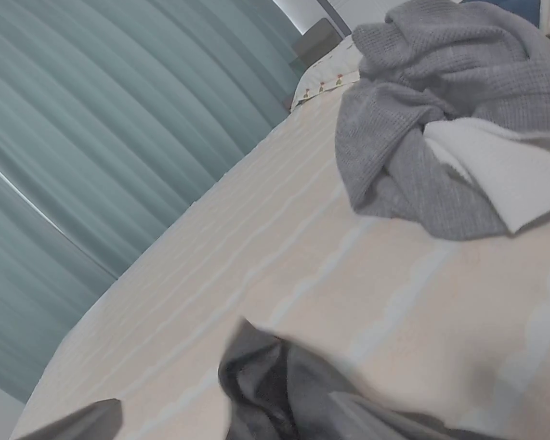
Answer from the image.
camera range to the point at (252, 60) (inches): 50.1
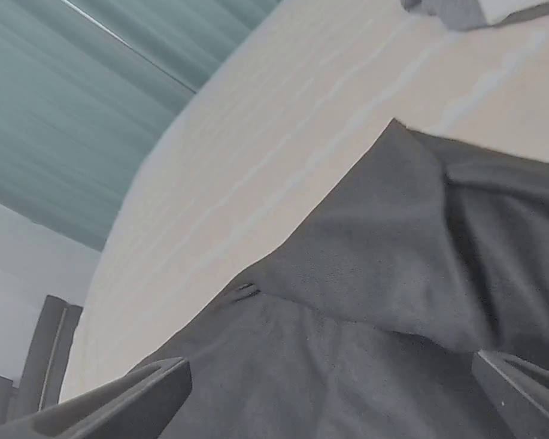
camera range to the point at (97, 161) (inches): 70.4
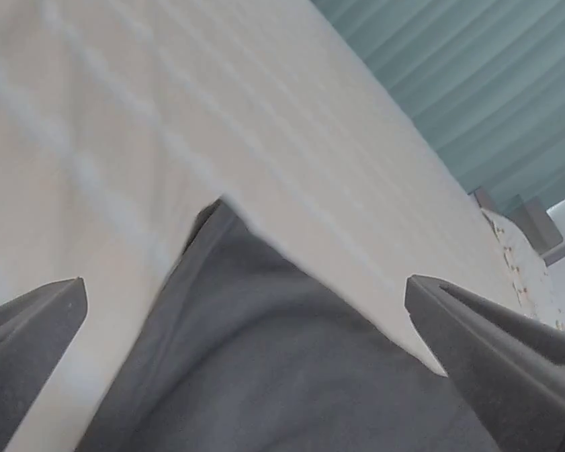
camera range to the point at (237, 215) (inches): 9.5
